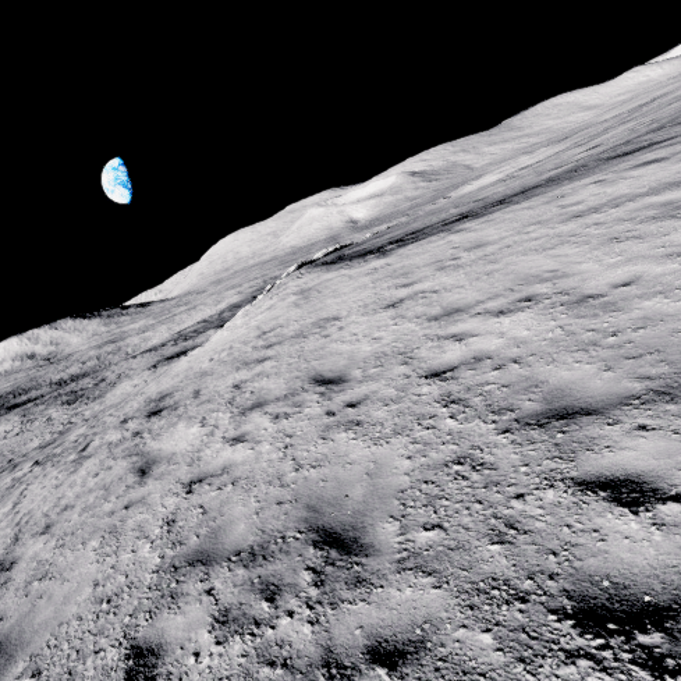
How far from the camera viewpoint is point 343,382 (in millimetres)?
7772

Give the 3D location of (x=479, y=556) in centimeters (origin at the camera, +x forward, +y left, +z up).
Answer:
(327, -102, -160)

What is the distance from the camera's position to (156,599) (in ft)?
14.3

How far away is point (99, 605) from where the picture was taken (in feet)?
15.5

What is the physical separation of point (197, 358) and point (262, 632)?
16453 mm

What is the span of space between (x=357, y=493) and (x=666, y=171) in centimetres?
989

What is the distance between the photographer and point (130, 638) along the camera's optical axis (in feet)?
13.0

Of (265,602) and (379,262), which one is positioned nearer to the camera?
(265,602)

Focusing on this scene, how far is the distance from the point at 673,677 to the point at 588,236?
26.4 feet

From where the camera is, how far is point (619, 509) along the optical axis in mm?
3176

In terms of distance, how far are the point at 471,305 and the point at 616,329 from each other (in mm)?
2925

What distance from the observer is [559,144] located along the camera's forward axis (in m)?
30.1

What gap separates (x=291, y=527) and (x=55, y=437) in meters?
34.8

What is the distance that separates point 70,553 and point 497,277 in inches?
344

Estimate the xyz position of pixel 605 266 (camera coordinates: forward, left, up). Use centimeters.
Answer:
(722, -409, 112)

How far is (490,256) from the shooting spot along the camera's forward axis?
403 inches

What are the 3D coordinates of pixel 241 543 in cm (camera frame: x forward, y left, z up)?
(466, 107, -220)

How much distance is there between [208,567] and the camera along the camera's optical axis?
4498 mm

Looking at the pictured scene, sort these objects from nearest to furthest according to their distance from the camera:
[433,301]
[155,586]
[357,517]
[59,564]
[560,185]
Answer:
[357,517]
[155,586]
[59,564]
[433,301]
[560,185]

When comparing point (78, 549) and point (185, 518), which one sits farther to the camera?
point (78, 549)

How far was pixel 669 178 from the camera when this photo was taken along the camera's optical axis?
9456 mm

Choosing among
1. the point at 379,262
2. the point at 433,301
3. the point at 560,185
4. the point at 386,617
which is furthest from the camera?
the point at 379,262

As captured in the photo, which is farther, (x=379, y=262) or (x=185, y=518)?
(x=379, y=262)
